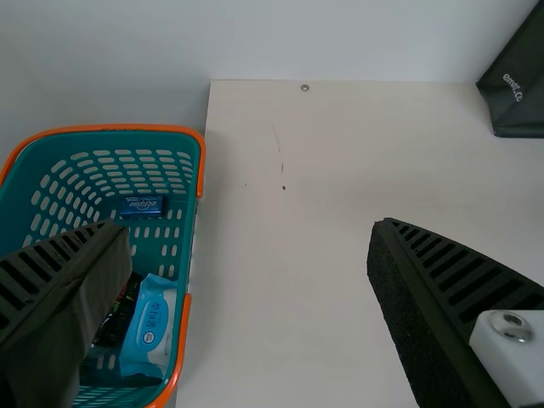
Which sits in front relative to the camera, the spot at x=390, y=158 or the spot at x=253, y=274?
spot at x=253, y=274

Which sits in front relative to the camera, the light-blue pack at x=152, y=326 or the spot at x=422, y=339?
spot at x=422, y=339

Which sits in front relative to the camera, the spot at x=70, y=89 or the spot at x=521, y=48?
spot at x=521, y=48

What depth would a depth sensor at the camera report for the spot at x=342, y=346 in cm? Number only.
40.0

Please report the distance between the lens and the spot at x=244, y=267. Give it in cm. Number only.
44.4

